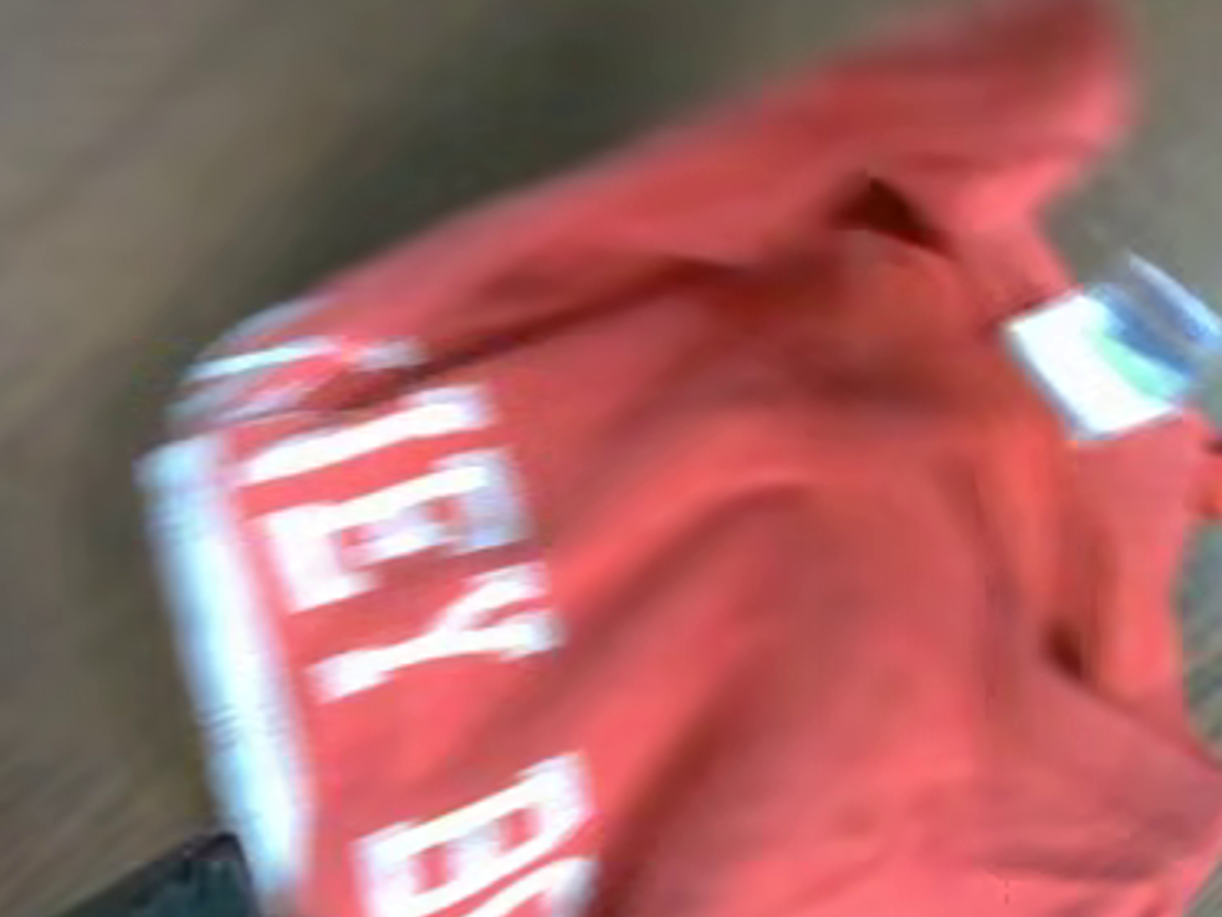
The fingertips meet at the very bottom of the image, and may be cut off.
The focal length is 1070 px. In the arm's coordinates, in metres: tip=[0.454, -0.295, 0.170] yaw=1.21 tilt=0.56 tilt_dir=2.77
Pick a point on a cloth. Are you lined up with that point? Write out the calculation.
Cloth: at (730, 790)
Spot straight below the gripper: (755, 738)
Offset right in the picture ≈ -0.004 m
Offset up in the picture ≈ -0.011 m
Picture right, in the arm's axes = (cos(yaw), sin(yaw)) = (cos(1.21), sin(1.21)) = (0.353, 0.936)
Picture up, in the arm's axes = (-sin(yaw), cos(yaw)) = (-0.936, 0.353)
Move = offset right * picture right + offset up * picture up = -0.004 * (0.353, 0.936) + (-0.011) * (-0.936, 0.353) = (0.009, -0.008) m
Goal = tip + move = (0.454, -0.295) + (0.009, -0.008) = (0.463, -0.303) m
Distance to move = sqrt(0.009^2 + (-0.008)^2) = 0.012 m
Lined up (within 0.02 m)? 0.012 < 0.02, so yes
